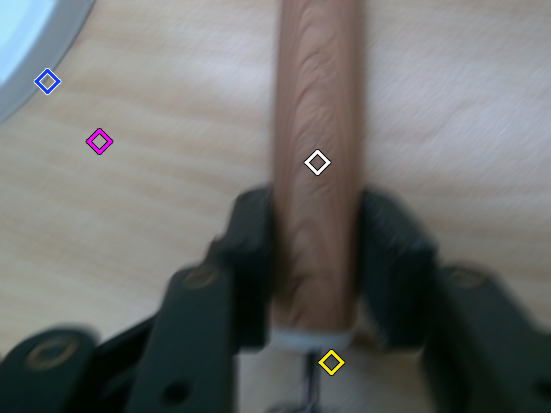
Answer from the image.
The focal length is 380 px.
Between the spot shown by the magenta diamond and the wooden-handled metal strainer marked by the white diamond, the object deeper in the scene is the spot shown by the magenta diamond.
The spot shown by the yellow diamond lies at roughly 5 inches from the camera.
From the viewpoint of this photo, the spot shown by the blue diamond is 6 inches away.
